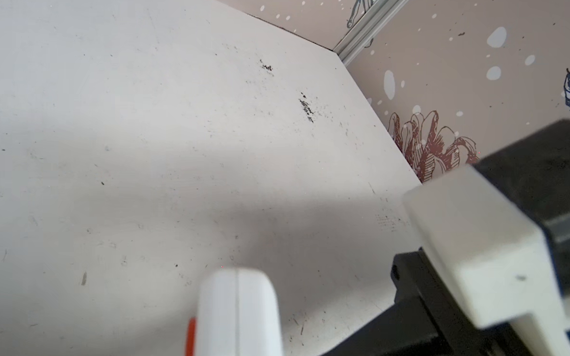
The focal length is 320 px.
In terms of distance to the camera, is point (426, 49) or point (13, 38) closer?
point (13, 38)

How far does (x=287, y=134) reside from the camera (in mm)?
469

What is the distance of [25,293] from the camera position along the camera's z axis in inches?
6.30

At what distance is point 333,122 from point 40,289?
1.665 feet

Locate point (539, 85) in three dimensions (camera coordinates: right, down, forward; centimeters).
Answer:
(42.9, -14.9, 66.3)

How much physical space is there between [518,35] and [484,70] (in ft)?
0.217

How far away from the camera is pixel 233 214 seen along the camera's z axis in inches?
12.15

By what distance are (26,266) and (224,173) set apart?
0.642 feet

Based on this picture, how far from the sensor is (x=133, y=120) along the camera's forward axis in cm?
28.5

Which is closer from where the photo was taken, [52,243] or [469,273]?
[469,273]

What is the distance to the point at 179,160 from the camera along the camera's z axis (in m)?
0.298

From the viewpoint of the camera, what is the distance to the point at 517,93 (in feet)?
2.238

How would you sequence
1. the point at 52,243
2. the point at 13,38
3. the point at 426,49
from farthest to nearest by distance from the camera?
the point at 426,49
the point at 13,38
the point at 52,243

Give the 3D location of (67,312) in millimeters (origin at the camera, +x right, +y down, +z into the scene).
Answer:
(-130, 75, 170)

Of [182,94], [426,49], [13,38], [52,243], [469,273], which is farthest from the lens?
[426,49]

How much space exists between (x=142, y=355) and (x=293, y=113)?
1.297 ft

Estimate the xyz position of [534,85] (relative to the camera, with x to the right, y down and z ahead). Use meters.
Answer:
(0.425, -0.150, 0.666)

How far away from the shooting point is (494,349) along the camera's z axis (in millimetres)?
139

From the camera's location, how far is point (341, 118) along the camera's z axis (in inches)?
24.94

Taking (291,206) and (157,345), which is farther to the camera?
(291,206)

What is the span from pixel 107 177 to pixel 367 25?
0.776 meters

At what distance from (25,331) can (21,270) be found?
3.3 centimetres

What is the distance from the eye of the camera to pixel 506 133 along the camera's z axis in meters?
0.691
